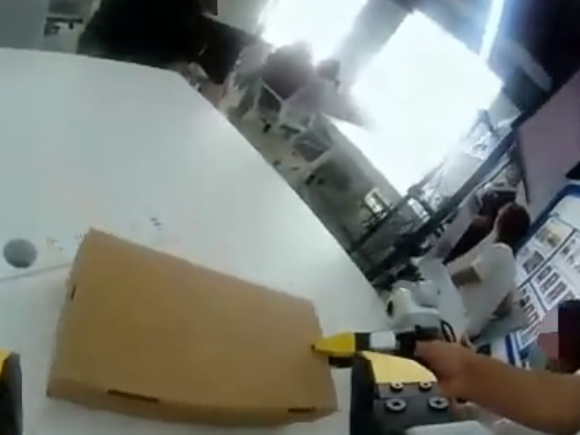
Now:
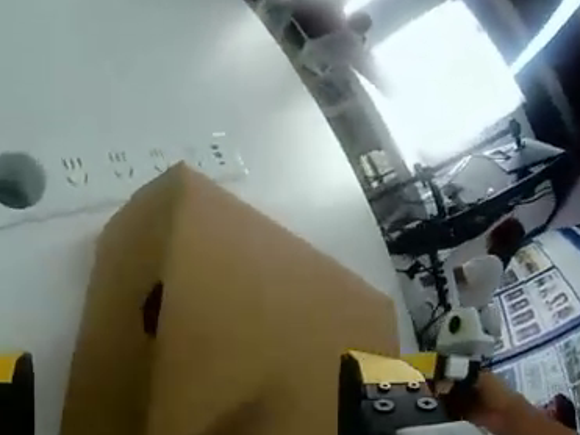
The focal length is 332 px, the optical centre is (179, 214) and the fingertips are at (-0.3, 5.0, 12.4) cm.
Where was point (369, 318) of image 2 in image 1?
[288, 320]
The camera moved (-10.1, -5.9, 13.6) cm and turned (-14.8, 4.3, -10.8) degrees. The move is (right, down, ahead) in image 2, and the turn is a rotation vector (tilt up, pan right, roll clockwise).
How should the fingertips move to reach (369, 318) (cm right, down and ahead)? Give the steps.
Match in image 1: (288, 320)
Lens distortion: too large to triangulate
Depth by eye ~ 24.0 cm
Right of the camera ~ 16.3 cm
Down from the camera ~ 8.9 cm
From the fingertips = (right, down, depth) - fingertips = (16.3, 8.9, 24.0) - (-0.3, 5.0, 12.4) = (16.6, 3.9, 11.6) cm
If I closed now, would that point be between the fingertips? no
